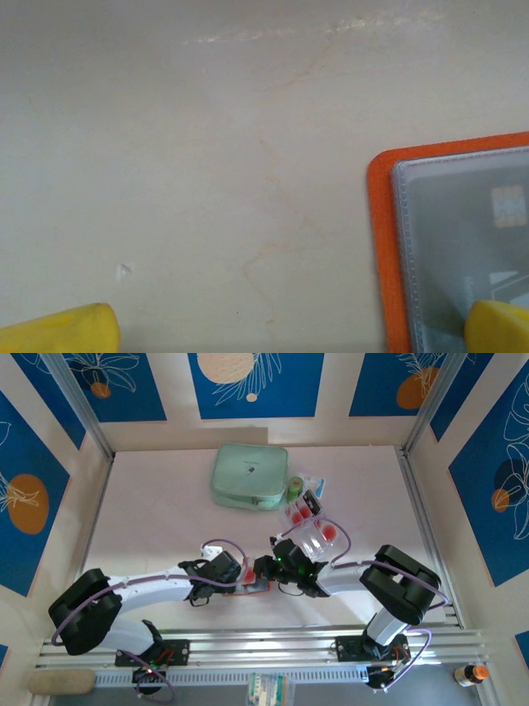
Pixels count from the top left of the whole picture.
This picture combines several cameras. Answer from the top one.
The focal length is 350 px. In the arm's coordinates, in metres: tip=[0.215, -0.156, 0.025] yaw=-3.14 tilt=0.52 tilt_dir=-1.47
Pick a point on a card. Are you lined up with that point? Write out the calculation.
Card: at (509, 207)
Where the gripper would land: (293, 309)
Gap right in the image ≈ 0.062 m
Gap up in the image ≈ 0.030 m
Image right, in the arm's axes = (cos(yaw), sin(yaw)) = (cos(-3.14), sin(-3.14)) = (-1.000, -0.002)
Image up, in the arm's axes = (-sin(yaw), cos(yaw)) = (0.002, -1.000)
Move = gap right · image right + gap up · image up = 0.062 · (-1.000, -0.002) + 0.030 · (0.002, -1.000) = (-0.062, -0.030) m
Target = tip + move = (0.215, -0.156) + (-0.062, -0.030) = (0.153, -0.186) m
Distance to move = √((-0.062)² + (-0.030)²) = 0.069 m
Lined up (within 0.02 m)? 0.069 ≥ 0.02, so no
